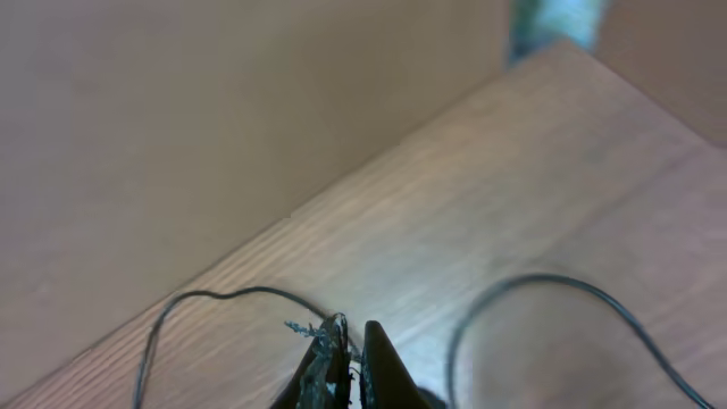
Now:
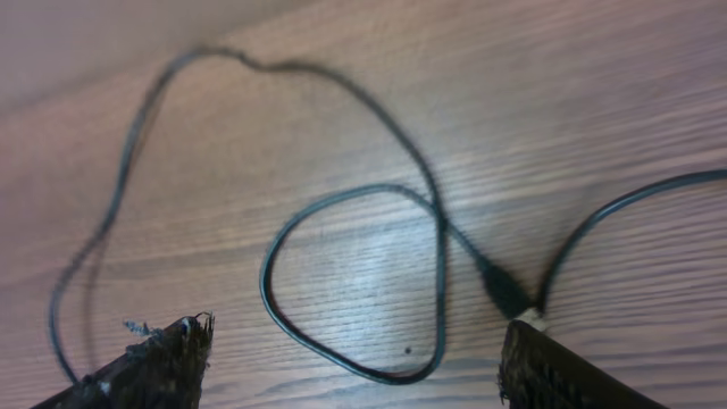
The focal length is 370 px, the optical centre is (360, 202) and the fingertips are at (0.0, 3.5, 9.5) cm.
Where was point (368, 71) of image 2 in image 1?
[295, 278]
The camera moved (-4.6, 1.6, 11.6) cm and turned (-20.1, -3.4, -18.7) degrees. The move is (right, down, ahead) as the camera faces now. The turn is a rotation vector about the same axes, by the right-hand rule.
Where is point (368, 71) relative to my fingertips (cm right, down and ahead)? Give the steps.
Match in image 1: (295, 278)
Lens distortion: small
Corrected for the turn = (295, 278) rotated by (20.1, 3.4, 18.7) degrees = (318, 128)
Shift in y = 128 - 71 = 57 px
Pixels from centre = 128 - 202 = -74 px
Depth = (focal length × move down - pixels from centre × move ahead) / shift = (370 × 1.6 - (-74) × 11.6) / 57 = (592 - (-858.4)) / 57 = 1450.4 / 57 = 25.4 cm
Right of the camera = (x - centre x) × depth / focal length = (368 - 360) × 25.4 / 370 = 0.5 cm
Down from the camera = (y - centre y) × depth / focal length = (71 - 202) × 25.4 / 370 = -9.0 cm
Offset = (right, down, depth) - fingertips = (0.5, -9.0, 25.4) - (0.0, 3.5, 9.5) = (0.5, -12.5, 15.9) cm
Between the fingers? no
